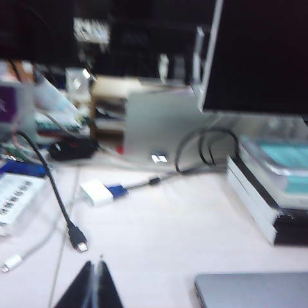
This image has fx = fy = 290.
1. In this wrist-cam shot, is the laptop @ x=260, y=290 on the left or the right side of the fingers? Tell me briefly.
The laptop @ x=260, y=290 lies to the gripper's right.
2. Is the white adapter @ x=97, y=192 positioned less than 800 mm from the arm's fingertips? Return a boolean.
true
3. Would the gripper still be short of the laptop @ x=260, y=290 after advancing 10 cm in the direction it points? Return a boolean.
true
